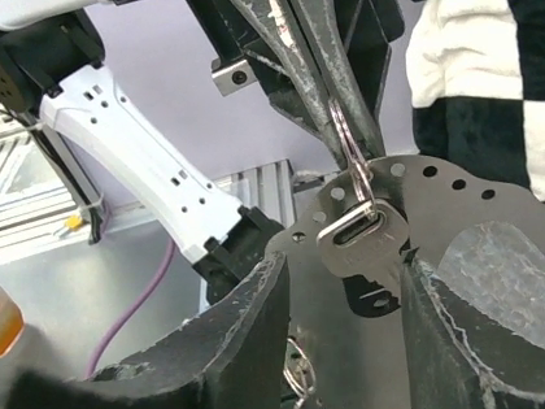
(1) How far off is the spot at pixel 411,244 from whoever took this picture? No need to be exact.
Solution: Roughly 15 cm.
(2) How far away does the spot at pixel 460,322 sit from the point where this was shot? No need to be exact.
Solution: It's roughly 9 cm from the lens.
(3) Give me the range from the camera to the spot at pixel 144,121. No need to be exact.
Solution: The spot at pixel 144,121 sits about 54 cm away.
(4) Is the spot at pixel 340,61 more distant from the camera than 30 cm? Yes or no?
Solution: No
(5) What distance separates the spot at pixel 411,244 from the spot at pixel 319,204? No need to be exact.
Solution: 3 cm or so.
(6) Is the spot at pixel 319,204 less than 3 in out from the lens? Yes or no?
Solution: No
